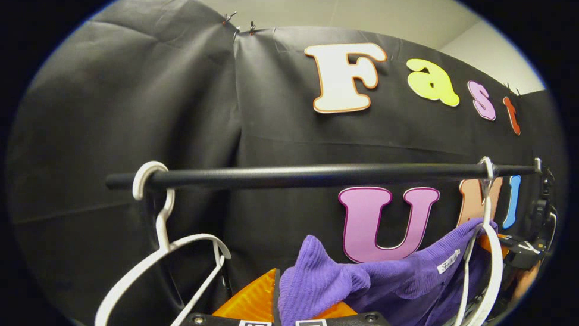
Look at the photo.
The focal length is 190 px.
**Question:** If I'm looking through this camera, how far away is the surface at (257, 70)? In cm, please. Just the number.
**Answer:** 56.8

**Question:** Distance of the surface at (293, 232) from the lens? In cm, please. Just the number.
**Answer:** 47.5

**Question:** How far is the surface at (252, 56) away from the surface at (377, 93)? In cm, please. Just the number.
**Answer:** 44.7

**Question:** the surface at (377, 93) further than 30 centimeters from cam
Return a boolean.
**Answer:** true

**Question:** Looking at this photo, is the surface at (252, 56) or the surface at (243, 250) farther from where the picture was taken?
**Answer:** surface at (252, 56)

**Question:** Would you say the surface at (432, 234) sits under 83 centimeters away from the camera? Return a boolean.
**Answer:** true

